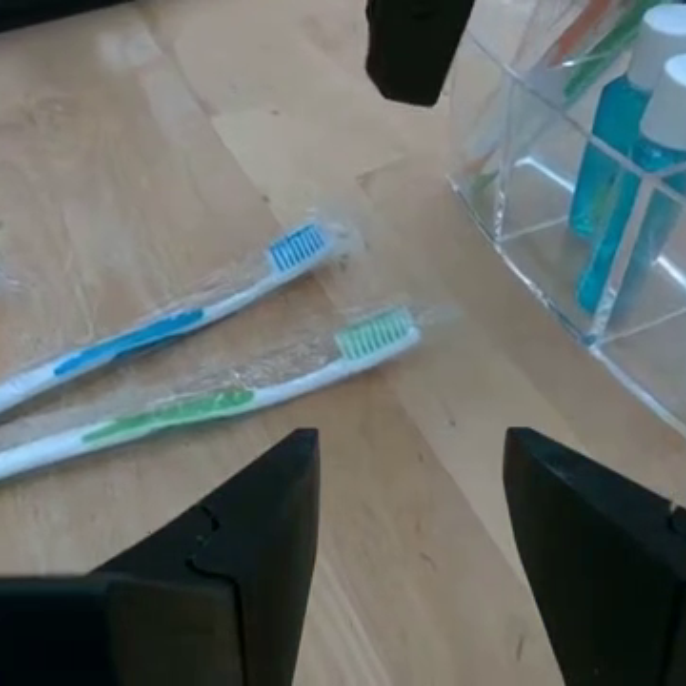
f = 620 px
<question>Scanning the photo from its right edge to its left, does the centre come after or before the blue bottle at (673, 29)?
a: before
b: after</question>
<answer>b</answer>
<question>Splitting the photo down the middle, which half would be wrong to throw away if the blue bottle at (673, 29) is needed, right or left?
a: left
b: right</question>
<answer>b</answer>
